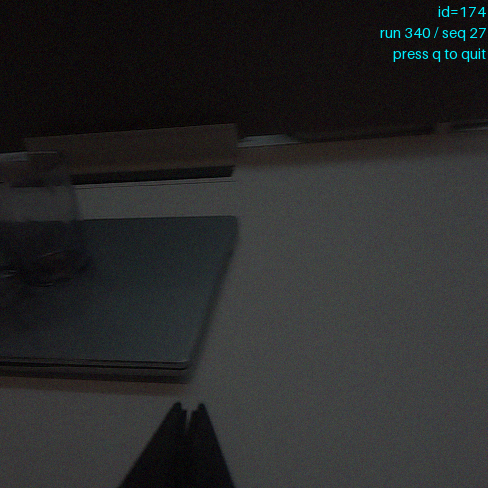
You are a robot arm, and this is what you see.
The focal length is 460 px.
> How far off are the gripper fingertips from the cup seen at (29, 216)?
~33.9 cm
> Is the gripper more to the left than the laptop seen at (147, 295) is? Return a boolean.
False
